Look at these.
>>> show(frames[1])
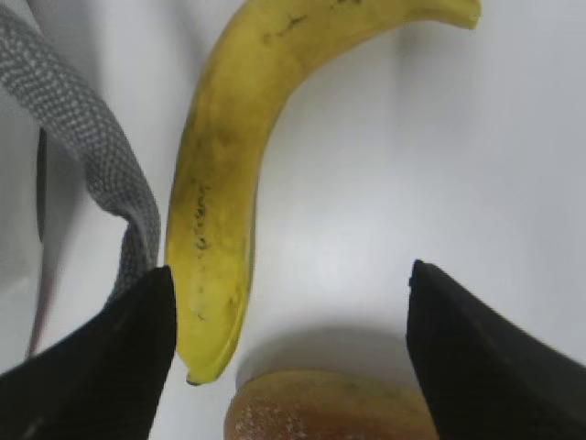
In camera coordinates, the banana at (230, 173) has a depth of 0.171 meters.
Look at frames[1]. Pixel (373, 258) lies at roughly 0.206 meters from the camera.
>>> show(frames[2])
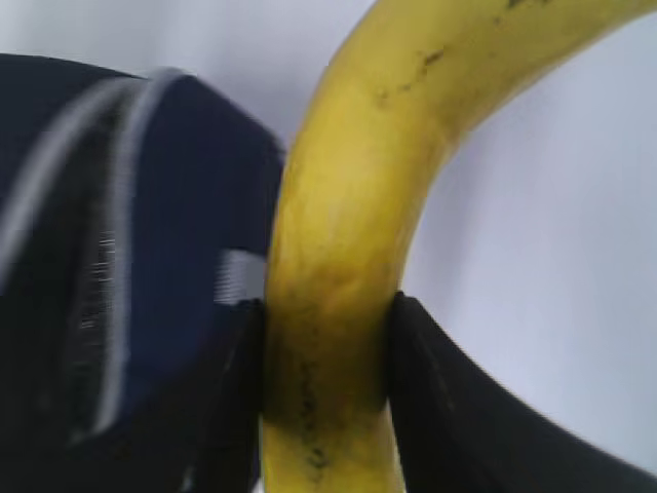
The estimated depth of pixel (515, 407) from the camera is 0.076 meters.
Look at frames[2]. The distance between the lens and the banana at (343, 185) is 0.098 meters.
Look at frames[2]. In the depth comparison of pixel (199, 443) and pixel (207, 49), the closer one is pixel (199, 443).
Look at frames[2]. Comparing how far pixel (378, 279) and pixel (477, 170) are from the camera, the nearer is pixel (378, 279).
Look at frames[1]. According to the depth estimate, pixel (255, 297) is 0.217 meters from the camera.
